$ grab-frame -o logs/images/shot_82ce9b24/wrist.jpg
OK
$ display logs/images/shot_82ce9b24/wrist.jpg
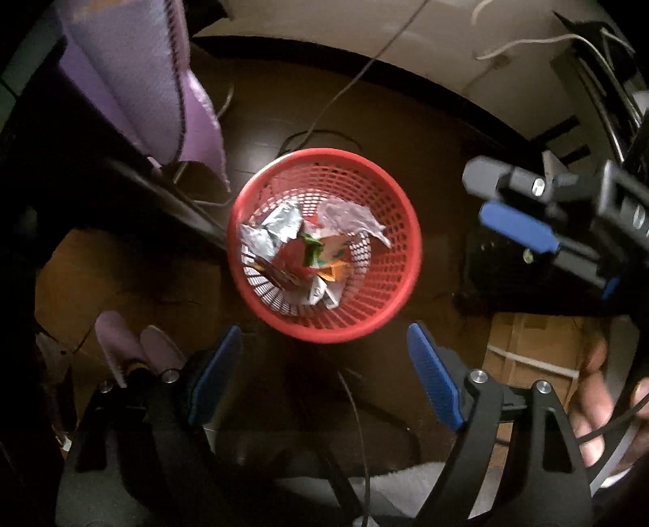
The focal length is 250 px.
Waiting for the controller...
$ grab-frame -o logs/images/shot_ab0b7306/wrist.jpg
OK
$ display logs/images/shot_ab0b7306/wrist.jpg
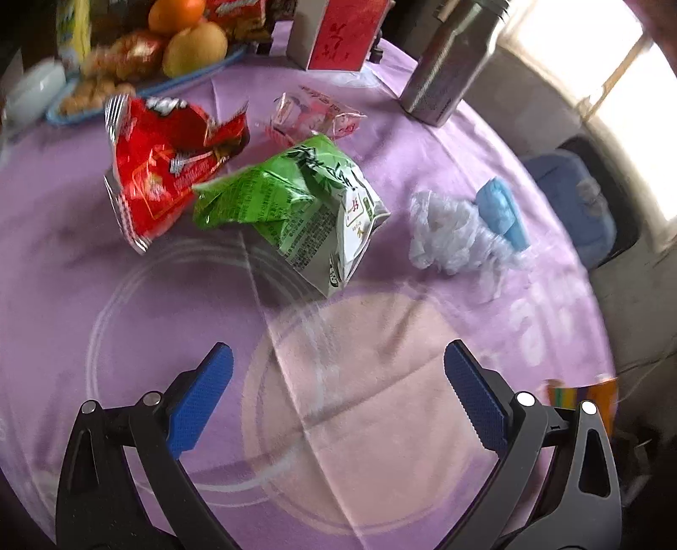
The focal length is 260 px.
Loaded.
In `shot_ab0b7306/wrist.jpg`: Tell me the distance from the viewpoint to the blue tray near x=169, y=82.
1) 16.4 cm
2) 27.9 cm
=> 1
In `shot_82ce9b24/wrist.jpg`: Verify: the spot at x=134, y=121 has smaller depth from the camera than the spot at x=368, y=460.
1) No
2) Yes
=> 2
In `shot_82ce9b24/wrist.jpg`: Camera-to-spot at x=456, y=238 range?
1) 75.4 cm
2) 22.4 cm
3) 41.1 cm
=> 1
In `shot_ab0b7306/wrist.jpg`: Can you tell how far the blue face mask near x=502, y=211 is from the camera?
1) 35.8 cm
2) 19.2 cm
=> 2
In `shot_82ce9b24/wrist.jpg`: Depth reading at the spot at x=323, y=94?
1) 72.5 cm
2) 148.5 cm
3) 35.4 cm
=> 1
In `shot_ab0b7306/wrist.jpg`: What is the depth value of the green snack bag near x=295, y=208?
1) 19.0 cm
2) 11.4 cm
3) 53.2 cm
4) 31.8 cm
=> 2
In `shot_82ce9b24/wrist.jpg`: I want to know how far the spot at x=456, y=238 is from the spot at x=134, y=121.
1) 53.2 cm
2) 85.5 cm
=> 2
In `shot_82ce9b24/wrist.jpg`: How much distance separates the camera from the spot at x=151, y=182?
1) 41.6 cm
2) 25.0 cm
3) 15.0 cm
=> 3
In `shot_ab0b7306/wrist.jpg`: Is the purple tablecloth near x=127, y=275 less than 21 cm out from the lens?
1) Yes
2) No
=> 1
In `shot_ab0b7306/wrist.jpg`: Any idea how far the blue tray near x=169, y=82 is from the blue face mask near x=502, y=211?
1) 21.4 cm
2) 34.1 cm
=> 2
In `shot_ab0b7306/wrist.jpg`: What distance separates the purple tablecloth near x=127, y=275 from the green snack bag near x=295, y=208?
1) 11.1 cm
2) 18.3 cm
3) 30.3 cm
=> 1
